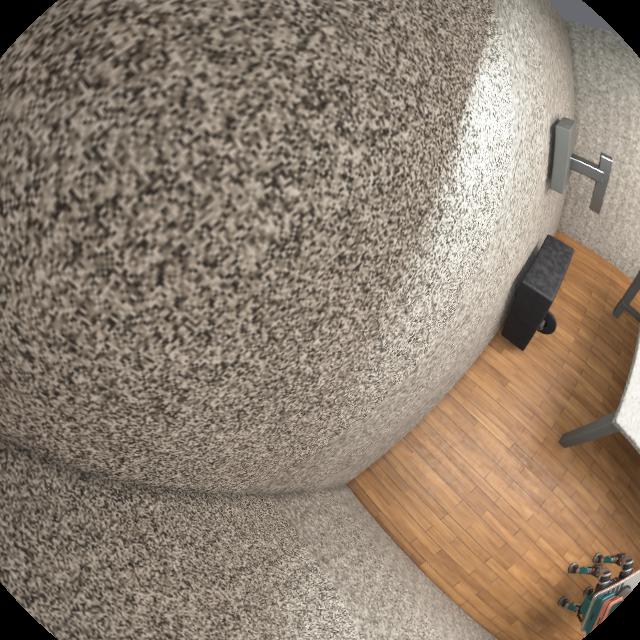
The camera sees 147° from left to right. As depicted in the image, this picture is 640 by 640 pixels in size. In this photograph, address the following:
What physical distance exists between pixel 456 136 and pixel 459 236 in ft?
0.840

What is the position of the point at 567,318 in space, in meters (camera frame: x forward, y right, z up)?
(1.491, 2.286, 0.014)

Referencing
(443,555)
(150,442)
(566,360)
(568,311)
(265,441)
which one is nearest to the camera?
(150,442)

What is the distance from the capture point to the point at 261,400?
44.6cm

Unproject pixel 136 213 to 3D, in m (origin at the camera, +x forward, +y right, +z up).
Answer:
(0.179, -0.177, 0.103)

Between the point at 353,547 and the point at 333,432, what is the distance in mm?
770

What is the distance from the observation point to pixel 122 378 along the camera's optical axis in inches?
10.05

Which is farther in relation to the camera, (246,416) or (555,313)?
(555,313)

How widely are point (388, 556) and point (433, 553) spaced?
0.450m

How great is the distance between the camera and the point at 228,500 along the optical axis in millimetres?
599

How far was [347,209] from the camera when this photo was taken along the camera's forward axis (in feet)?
1.044

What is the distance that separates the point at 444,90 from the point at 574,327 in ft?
8.009

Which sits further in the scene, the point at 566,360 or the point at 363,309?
the point at 566,360

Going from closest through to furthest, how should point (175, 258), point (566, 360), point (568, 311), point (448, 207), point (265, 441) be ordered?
1. point (175, 258)
2. point (448, 207)
3. point (265, 441)
4. point (566, 360)
5. point (568, 311)

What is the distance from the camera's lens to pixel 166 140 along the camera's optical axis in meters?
0.157

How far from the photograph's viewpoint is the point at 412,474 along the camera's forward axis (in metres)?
1.485

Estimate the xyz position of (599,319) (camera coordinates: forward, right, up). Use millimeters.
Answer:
(1292, 2677, 5)

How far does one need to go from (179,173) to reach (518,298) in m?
1.779

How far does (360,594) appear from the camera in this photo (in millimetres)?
530

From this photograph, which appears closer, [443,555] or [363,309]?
[363,309]

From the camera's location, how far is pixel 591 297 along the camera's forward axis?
1421mm

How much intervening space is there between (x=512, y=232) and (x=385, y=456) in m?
1.669

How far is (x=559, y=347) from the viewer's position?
56.21 inches
